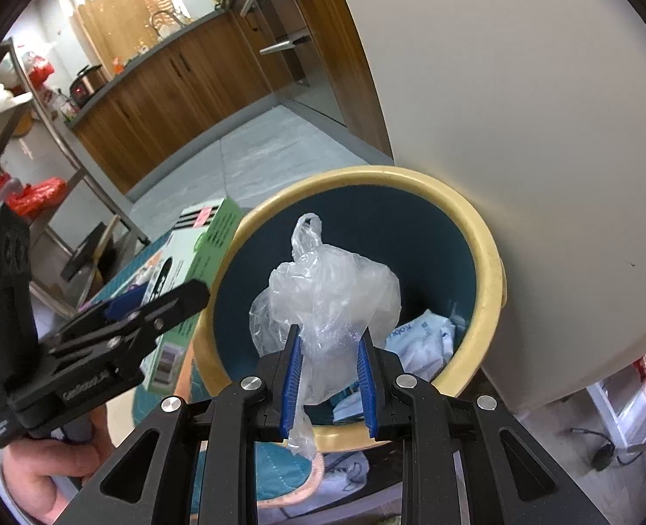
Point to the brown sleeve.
Brown sleeve not found

At which pixel can you see the bin, and how far away, in cm?
(486, 257), 15.8 cm

